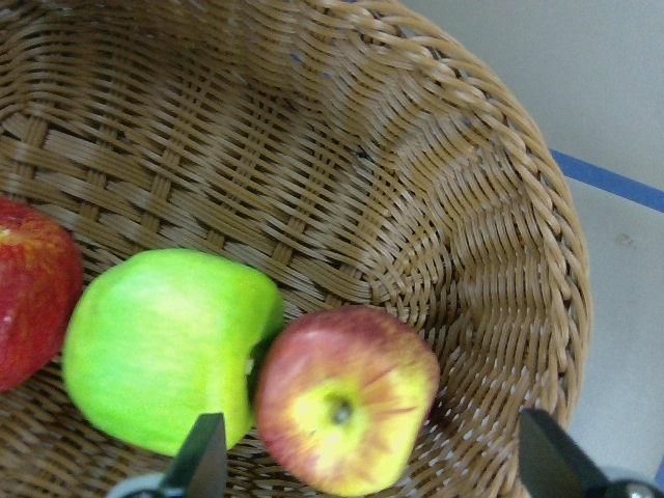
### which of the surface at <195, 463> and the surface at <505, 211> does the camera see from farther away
surface at <505, 211>

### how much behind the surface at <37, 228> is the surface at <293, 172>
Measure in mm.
41

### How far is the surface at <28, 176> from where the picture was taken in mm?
227

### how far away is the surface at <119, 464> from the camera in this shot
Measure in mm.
217

